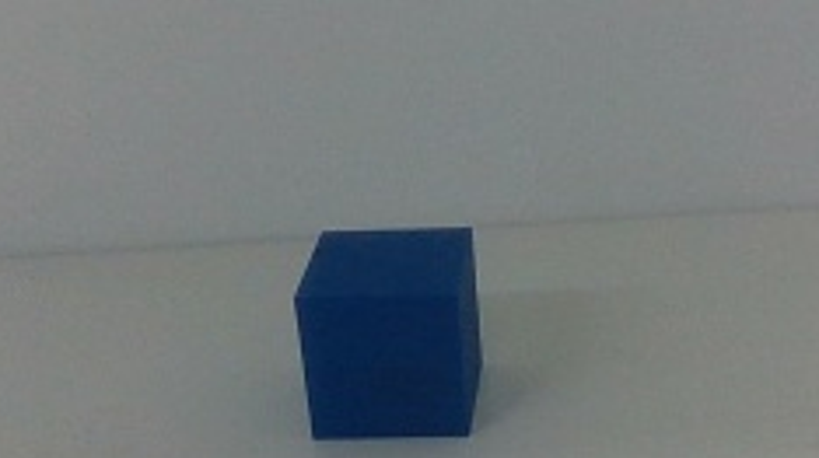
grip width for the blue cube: 5.4 cm.
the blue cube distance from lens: 46.7 cm.
